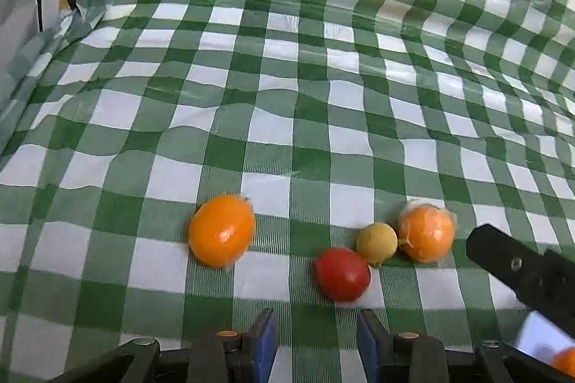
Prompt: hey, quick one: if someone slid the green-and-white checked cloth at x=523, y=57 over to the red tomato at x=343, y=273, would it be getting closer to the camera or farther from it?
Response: closer

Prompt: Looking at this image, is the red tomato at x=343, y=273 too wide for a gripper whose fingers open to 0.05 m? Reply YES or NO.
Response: NO

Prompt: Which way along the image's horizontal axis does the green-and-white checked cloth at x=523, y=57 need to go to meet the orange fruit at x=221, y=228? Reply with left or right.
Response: left

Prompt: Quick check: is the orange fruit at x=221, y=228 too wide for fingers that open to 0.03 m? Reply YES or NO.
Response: YES

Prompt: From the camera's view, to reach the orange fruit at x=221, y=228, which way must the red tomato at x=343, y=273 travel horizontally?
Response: left

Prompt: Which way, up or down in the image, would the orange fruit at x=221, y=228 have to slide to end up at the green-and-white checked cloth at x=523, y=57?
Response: up

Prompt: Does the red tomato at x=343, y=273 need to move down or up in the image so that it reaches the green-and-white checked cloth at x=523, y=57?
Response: up

